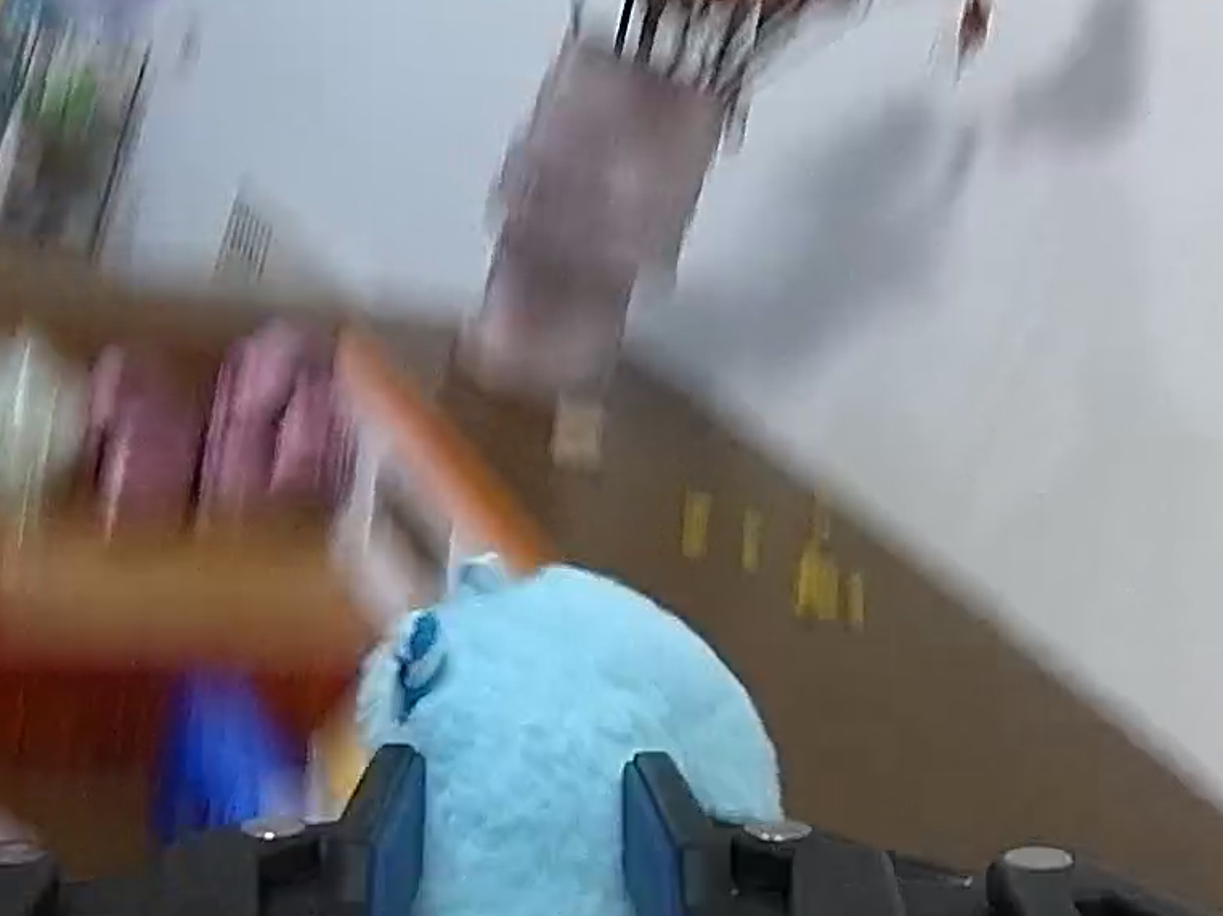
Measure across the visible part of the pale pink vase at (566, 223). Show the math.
True size ≈ 12.8 cm
Edge pixels: (493, 197), (674, 262)
Size in the image = √((674 − 493)² + (262 − 197)²) = 192 px
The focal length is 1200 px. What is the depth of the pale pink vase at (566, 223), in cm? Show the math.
Distance = focal length × true size / size in the image = 1200 × 12.8 / 192 = 80.0 cm
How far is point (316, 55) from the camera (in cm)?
155.7
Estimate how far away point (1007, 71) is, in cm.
76.9
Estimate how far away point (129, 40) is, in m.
2.143
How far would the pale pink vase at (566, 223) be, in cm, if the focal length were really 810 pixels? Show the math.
Distance = focal length × true size / size in the image = 810 × 12.8 / 192 = 54.0 cm
